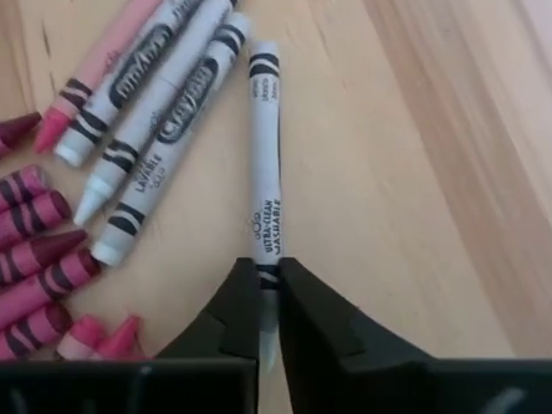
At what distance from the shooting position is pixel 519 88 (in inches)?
5.31

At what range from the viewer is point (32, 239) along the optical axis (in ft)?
0.328

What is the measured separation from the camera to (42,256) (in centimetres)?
9.7

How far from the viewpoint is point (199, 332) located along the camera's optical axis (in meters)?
0.065

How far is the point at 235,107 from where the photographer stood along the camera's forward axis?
0.391 ft

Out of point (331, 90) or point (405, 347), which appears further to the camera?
point (331, 90)

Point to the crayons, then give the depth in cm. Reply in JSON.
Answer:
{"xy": [25, 248], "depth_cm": 9.6}

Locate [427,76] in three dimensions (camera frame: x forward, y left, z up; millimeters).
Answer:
(131, -47, 41)

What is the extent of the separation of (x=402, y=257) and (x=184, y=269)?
6.1cm

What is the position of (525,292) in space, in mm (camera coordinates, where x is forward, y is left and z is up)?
(122, -70, -24)

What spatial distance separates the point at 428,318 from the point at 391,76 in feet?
0.238

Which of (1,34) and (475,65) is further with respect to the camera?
(475,65)

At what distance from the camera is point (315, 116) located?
12.2 cm

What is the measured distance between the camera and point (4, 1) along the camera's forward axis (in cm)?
11.4

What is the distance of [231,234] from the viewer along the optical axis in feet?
0.367

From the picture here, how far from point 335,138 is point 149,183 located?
0.055 meters

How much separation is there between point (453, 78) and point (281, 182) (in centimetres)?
6.5
